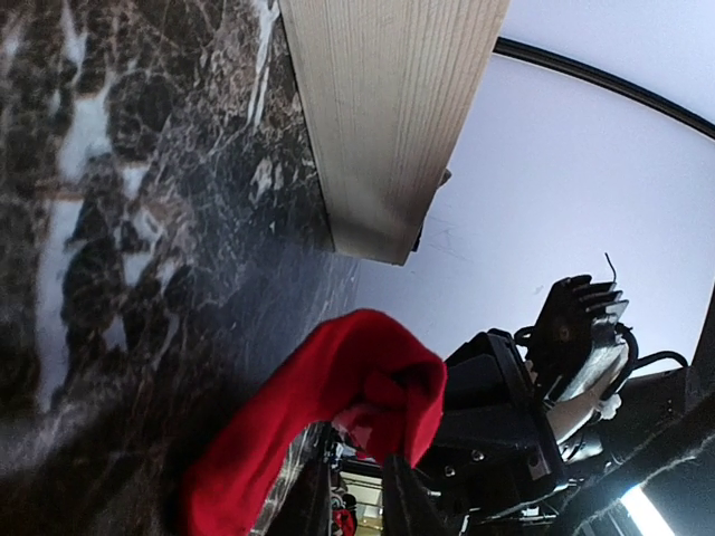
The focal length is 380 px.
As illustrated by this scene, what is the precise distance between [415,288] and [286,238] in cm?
67.4

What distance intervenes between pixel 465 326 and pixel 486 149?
14.98 inches

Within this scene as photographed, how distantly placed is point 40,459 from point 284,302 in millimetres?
125

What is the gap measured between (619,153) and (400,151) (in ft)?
2.802

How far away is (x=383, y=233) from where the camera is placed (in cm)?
22.9

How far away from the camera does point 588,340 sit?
11.9 centimetres

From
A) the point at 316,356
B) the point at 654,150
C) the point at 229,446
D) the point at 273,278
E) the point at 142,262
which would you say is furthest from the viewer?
the point at 654,150

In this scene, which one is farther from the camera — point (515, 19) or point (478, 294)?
point (478, 294)

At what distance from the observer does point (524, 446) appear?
0.492 ft

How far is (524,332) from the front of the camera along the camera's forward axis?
0.194 meters

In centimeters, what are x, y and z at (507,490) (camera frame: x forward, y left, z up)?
(16.0, -8.1, -11.2)

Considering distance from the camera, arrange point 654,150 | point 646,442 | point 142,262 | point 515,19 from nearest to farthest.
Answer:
point 142,262 < point 646,442 < point 515,19 < point 654,150

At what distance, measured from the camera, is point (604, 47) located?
55.5 cm

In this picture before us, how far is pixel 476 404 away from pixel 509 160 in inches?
27.27

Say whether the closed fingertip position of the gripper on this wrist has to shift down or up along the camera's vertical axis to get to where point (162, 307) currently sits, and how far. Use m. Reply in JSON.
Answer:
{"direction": "up", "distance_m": 0.045}

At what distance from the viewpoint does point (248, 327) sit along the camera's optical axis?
0.117 metres

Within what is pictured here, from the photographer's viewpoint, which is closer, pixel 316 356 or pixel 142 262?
pixel 142 262

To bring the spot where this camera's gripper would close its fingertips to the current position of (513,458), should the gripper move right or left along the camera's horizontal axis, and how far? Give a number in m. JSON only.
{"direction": "right", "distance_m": 0.079}

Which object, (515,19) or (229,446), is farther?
(515,19)

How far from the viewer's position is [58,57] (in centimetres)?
2.8

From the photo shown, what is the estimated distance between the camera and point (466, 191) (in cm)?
75.6

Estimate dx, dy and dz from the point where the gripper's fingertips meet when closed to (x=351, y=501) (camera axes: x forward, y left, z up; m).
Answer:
(0.702, -0.006, -0.495)

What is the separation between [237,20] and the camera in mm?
63

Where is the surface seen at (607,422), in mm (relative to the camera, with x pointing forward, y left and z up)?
(184, -157, -93)

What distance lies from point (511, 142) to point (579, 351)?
722 millimetres

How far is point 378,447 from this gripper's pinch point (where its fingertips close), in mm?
27

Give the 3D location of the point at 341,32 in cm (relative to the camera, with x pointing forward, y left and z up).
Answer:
(8.6, 0.2, 6.1)
